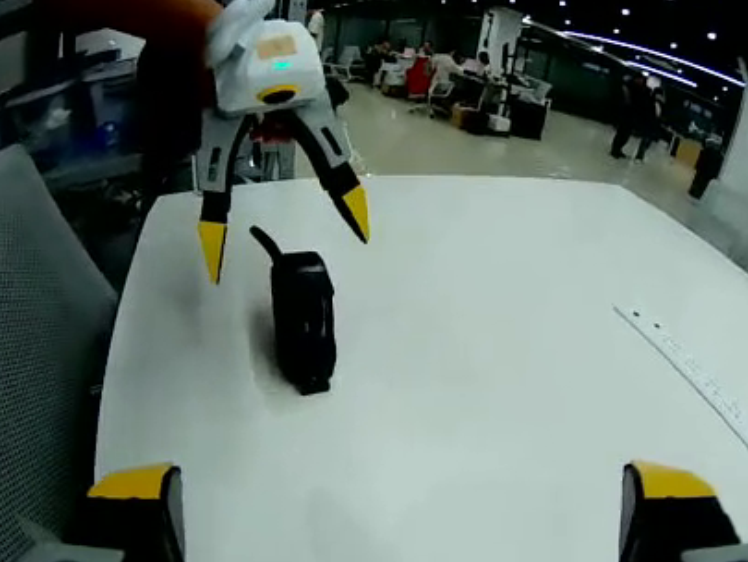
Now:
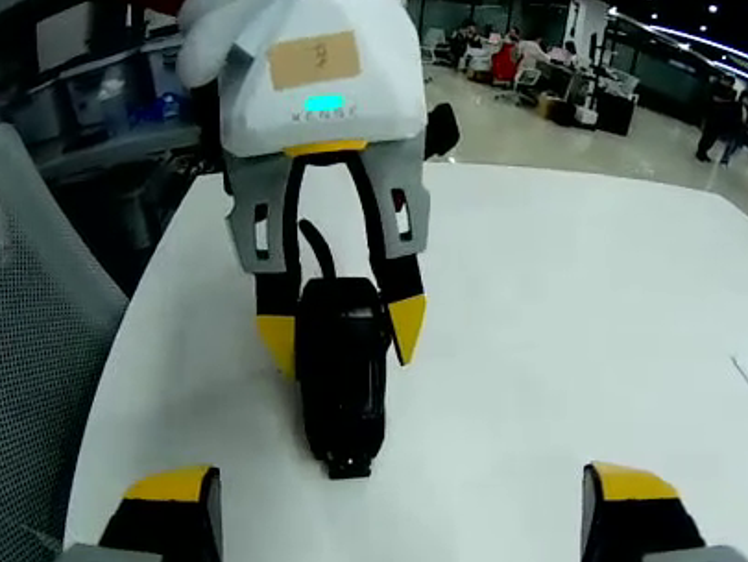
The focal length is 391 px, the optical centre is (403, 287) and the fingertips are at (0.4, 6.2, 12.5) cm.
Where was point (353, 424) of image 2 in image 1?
[313, 343]
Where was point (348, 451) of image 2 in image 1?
[311, 371]
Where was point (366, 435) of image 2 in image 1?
[324, 353]
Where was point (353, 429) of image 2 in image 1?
[314, 348]
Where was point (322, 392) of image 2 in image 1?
[294, 326]
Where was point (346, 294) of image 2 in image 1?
[296, 259]
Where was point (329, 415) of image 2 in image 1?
[295, 340]
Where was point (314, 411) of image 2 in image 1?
[283, 339]
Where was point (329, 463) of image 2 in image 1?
[300, 384]
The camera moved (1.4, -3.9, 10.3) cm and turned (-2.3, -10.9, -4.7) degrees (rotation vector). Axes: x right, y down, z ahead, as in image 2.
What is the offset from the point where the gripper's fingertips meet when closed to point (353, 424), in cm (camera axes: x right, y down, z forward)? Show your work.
Match in image 1: (313, 343)
Lens distortion: small
Without the rotation = (313, 343) rotated by (2.3, 10.9, 4.7) degrees = (386, 321)
Parallax in y = 321 - 424 = -103 px
Pixels from centre = 321 - 287 = 34 px
Depth = (focal length * move down - pixels from centre * move ahead) / parallax = (391 * (-3.9) - 34 * 10.3) / (-103) = (-1524.9 - 350.2) / (-103) = -1875.1 / (-103) = 18.2 cm
Right of the camera ≈ -2.5 cm
Down from the camera ≈ 6.7 cm
Offset = (right, down, depth) - fingertips = (-2.5, 6.7, 18.2) - (0.4, 6.2, 12.5) = (-2.9, 0.5, 5.7) cm
If I closed now, would that point be between the fingertips? no
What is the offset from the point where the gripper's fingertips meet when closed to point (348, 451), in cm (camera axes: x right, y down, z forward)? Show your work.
Match in image 1: (311, 371)
Lens distortion: too large to triangulate
Estimated depth ≈ 19.7 cm
Right of the camera ≈ -3.0 cm
Down from the camera ≈ 8.9 cm
Offset = (right, down, depth) - fingertips = (-3.0, 8.9, 19.7) - (0.4, 6.2, 12.5) = (-3.4, 2.7, 7.2) cm
If I closed now, would that point be between the fingertips? no
